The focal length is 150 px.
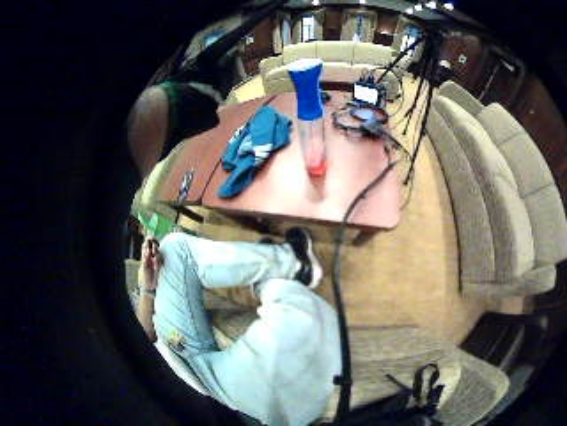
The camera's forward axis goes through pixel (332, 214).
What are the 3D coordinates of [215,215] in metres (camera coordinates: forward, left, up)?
(0.814, 0.840, -0.005)

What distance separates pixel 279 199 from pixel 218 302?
2.353 ft

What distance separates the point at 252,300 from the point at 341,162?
82.3 cm

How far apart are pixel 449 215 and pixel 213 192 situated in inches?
49.28

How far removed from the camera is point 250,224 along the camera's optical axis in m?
0.66

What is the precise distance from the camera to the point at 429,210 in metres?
0.81

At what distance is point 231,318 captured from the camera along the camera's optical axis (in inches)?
16.59

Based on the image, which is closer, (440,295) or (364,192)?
(364,192)

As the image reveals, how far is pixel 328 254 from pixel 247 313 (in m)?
0.54

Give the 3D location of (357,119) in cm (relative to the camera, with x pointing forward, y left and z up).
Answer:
(47.2, -9.3, 36.3)

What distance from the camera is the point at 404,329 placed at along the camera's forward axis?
0.50 metres

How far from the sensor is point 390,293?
0.68 metres

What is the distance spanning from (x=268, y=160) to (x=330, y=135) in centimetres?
21.0

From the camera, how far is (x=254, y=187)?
0.35 metres

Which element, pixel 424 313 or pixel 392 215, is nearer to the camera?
pixel 392 215

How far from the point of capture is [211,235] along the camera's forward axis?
772 mm

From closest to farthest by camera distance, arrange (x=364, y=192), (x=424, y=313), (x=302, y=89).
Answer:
(x=302, y=89)
(x=364, y=192)
(x=424, y=313)

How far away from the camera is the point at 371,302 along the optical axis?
0.67 meters

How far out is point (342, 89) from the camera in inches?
30.27

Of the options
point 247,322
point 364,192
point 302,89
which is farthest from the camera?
point 247,322

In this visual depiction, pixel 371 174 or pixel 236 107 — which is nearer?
pixel 371 174

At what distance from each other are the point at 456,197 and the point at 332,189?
1003mm

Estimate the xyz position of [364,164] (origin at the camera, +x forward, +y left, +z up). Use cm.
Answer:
(38.4, -8.7, 14.1)
